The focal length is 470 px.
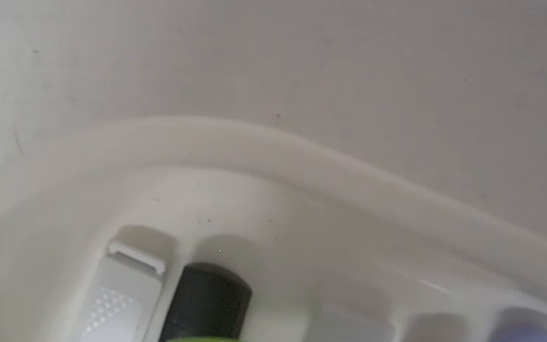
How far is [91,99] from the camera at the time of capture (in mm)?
117

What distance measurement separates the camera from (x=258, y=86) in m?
0.121

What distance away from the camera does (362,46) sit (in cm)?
12.3

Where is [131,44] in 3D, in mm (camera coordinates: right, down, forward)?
(-37, -30, 117)

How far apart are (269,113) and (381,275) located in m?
0.048

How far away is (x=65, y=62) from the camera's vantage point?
0.381 feet

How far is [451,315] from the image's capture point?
0.130 meters

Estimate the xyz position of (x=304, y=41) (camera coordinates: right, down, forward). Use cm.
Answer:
(0.6, -2.9, 12.2)

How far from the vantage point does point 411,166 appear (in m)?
0.126

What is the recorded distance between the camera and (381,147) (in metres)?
0.125

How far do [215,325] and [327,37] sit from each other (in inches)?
2.84

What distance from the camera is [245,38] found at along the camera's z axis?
4.73 inches

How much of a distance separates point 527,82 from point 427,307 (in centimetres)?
5.6

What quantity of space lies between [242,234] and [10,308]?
0.068 meters

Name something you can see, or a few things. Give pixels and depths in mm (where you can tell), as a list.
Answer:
- black stick (208, 298): 116 mm
- box (248, 151)
